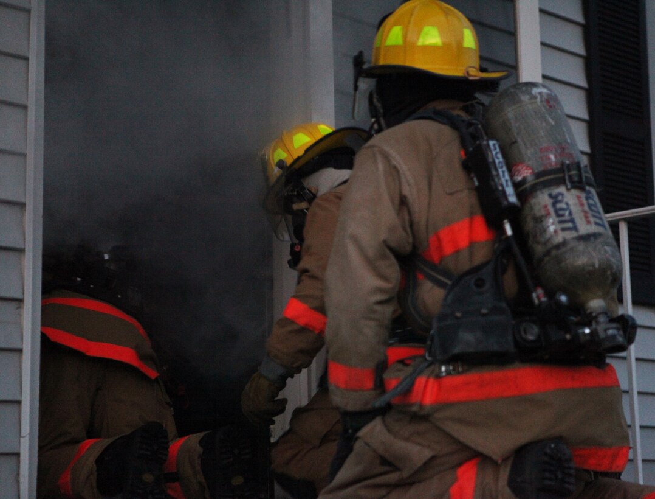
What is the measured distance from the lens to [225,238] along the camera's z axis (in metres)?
5.62

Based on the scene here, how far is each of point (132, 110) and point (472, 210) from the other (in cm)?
378

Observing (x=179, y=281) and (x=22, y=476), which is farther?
(x=179, y=281)

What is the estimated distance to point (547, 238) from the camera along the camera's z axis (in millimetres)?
2236

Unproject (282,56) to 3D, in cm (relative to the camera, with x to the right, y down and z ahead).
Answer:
(-24, -100, 471)

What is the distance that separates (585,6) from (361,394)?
12.3 feet

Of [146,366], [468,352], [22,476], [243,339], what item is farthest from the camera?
[243,339]

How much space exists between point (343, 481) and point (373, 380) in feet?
0.97

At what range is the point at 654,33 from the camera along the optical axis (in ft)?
19.3

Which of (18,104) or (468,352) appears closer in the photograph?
(468,352)

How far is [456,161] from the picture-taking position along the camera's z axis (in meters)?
2.48

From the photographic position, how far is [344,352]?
2.35 metres

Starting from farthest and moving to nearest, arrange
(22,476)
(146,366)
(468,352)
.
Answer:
(146,366), (22,476), (468,352)

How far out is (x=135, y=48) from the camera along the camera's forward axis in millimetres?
5656

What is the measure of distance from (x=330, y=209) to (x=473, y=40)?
0.88 metres

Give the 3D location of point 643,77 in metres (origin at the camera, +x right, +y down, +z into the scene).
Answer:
(2.00, -1.09, 5.74)

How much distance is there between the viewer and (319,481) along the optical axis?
142 inches

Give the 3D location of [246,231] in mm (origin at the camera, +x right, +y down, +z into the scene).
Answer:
(-486, -108, 5477)

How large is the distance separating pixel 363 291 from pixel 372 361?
0.19 metres

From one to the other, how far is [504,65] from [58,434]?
2.91 m

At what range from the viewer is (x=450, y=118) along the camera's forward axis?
2586 millimetres

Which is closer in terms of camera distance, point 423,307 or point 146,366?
point 423,307

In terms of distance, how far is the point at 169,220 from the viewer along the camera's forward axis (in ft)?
18.8
